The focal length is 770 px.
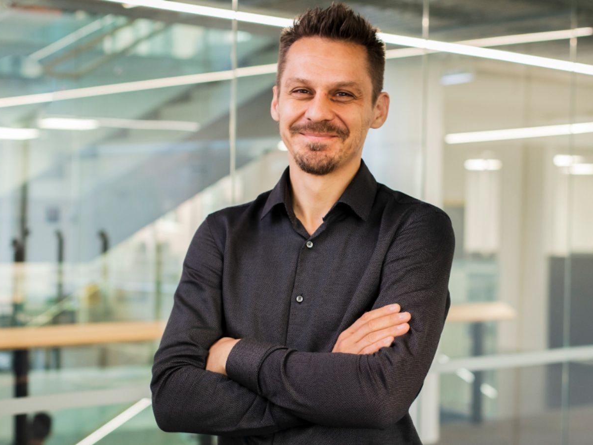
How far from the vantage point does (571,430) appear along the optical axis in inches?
178

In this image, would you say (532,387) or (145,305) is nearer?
(145,305)

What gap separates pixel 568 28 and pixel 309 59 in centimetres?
293

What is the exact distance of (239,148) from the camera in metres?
3.57

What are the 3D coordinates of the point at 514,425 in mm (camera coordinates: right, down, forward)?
(1247, 1166, 4396)

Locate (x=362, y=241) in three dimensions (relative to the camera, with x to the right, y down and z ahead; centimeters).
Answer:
(17, 5, 196)

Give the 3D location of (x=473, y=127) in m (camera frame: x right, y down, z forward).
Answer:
(0.96, -0.51, 4.15)

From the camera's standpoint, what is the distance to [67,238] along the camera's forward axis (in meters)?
3.28

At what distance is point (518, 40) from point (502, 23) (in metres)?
0.14

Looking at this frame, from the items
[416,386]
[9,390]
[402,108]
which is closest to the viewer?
[416,386]

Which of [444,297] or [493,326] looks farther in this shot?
[493,326]

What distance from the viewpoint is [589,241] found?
4437 millimetres

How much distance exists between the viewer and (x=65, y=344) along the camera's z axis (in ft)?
11.0

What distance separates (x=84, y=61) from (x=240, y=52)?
0.70 meters

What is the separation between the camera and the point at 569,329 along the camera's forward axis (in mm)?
4392

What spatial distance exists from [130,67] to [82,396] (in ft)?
4.70

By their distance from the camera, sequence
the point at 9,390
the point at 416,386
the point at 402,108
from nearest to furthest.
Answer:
the point at 416,386, the point at 9,390, the point at 402,108

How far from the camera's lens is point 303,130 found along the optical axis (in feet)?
6.22

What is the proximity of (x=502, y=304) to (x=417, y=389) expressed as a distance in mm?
2567

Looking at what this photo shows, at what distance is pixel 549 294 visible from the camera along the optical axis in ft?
14.2

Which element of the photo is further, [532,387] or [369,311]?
[532,387]

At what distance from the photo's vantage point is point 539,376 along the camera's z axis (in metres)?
4.37

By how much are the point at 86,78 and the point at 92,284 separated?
88cm
